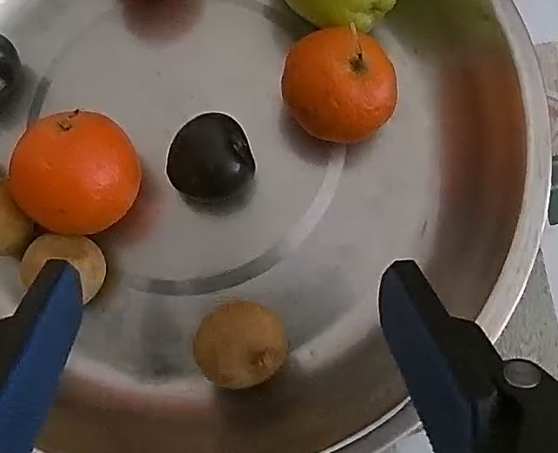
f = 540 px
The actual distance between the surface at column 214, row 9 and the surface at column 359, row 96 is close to 7 cm.
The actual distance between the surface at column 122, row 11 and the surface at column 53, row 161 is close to 8 cm.
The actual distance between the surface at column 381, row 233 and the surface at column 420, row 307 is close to 8 cm.
